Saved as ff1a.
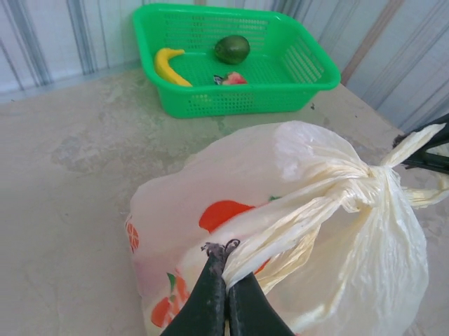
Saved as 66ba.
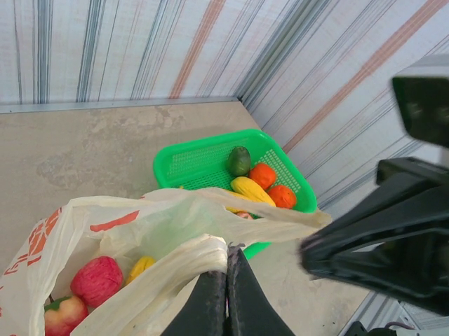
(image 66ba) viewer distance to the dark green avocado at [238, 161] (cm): 68.1
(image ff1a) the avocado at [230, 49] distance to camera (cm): 58.9
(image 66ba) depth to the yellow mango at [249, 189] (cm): 65.4
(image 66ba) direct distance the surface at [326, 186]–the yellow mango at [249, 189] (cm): 33.9
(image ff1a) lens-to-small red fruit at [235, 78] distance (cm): 51.7
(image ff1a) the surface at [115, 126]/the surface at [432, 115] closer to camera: surface at [115, 126]
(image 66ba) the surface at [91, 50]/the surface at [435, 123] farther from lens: surface at [91, 50]
